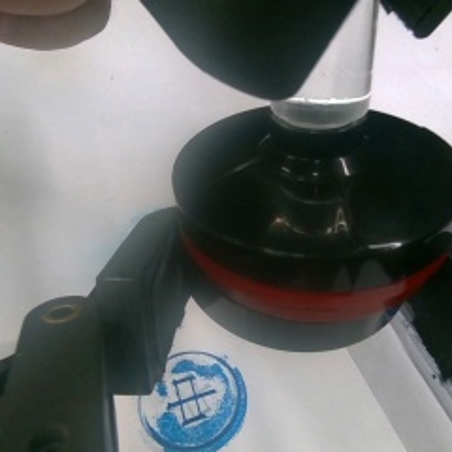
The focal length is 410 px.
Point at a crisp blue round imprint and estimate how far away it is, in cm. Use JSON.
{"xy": [191, 411], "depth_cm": 16.3}
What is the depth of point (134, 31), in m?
0.36
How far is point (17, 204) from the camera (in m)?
0.22
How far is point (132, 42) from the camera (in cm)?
34.7
